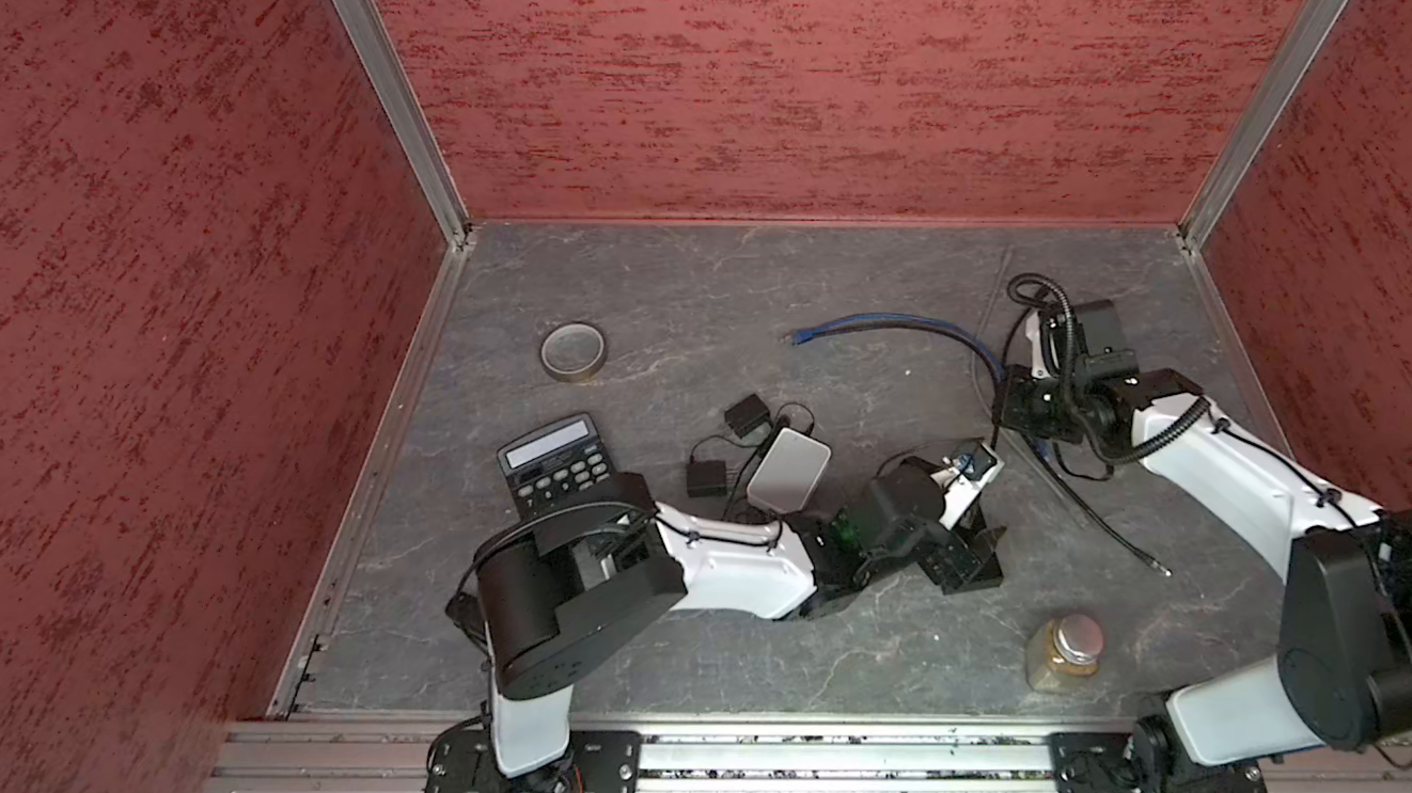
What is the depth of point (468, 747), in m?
0.761
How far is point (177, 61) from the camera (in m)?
0.705
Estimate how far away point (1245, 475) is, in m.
0.535
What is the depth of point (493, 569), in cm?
49.6
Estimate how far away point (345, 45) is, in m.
0.980
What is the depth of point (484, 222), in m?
1.255
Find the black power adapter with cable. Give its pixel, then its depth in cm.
(705, 478), 95.7 cm
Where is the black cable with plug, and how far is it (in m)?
(1156, 564), 0.884 m
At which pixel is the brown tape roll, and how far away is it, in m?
(573, 351), 1.084 m
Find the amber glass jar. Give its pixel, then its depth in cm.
(1063, 650), 73.4 cm
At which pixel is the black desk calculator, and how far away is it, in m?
(564, 462), 0.944 m
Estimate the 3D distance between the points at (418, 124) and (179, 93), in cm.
40.2
